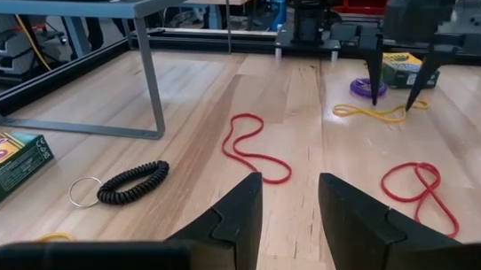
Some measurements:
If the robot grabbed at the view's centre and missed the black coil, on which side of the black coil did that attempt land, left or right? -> right
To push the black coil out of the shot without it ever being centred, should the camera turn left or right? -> right
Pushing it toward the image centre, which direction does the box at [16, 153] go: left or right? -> right
